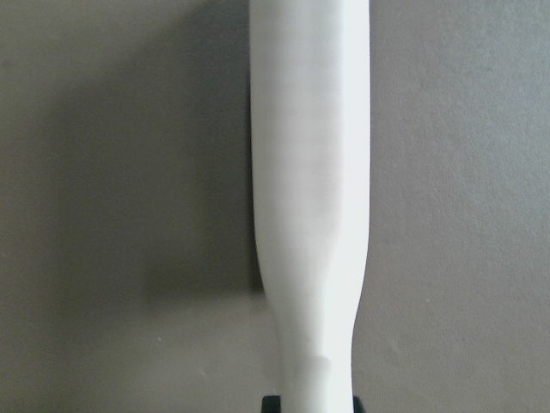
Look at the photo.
depth reading for the spot at [158, 202]:
19.2 cm
closer: the spot at [260, 233] or the spot at [414, 178]:
the spot at [260, 233]
camera depth of the spot at [256, 269]:
19.2 cm
